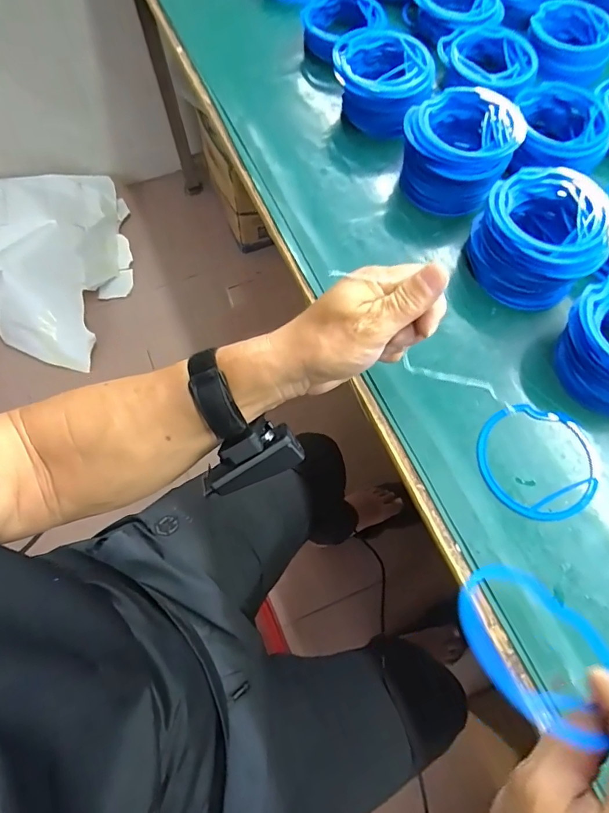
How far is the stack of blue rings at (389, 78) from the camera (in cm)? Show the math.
Edge pixels: (383, 28), (384, 140)
Physical span ≈ 12.3 cm
Span in pixels = sqrt((384 - 383)^2 + (140 - 28)^2) = 112 px
Focal length ≈ 450 px
Depth = focal length * physical span / span in pixels = 450 * 12.3 / 112 = 49.4 cm
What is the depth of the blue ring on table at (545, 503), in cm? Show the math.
Edge pixels: (476, 463), (593, 463)
Physical span ≈ 9.4 cm
Span in pixels = 593 - 476 = 117 px
Depth = focal length * physical span / span in pixels = 450 * 9.4 / 117 = 36.2 cm
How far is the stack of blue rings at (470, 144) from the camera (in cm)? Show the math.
Edge pixels: (462, 87), (462, 215)
Physical span ≈ 12.8 cm
Span in pixels = 215 - 87 = 128 px
Depth = focal length * physical span / span in pixels = 450 * 12.8 / 128 = 45.0 cm
